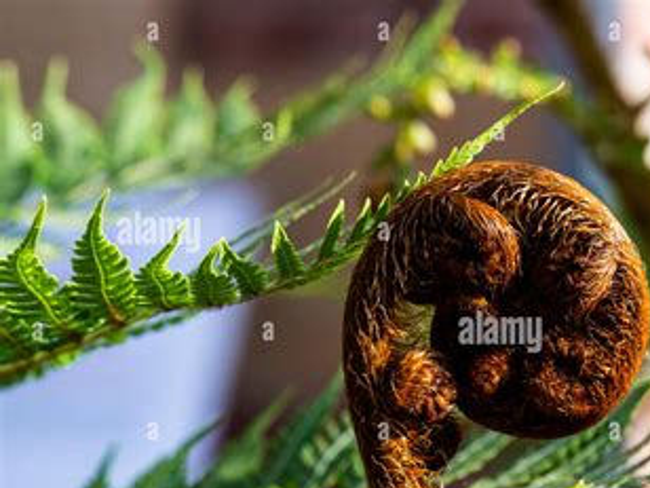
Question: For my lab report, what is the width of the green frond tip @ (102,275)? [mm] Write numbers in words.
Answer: fifteen millimetres

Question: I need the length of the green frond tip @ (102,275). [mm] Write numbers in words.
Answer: thirty-one millimetres

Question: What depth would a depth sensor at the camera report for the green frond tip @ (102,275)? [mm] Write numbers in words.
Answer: five hundred seventy-one millimetres

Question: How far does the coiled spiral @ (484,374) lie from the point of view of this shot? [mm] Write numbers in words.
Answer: five hundred forty-one millimetres

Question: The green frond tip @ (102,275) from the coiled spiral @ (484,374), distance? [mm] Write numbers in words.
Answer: one hundred one millimetres

